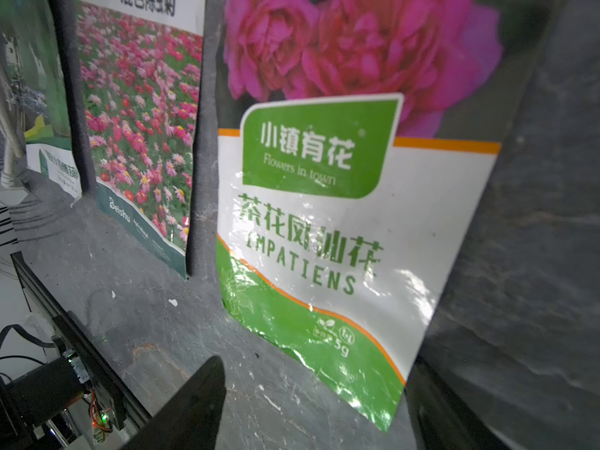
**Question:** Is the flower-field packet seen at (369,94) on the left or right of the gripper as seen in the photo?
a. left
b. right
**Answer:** b

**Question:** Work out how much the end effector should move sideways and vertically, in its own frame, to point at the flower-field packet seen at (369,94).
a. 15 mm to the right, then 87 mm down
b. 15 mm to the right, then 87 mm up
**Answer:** b

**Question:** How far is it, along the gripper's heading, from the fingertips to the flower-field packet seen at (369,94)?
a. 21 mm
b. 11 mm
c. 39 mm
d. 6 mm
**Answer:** a

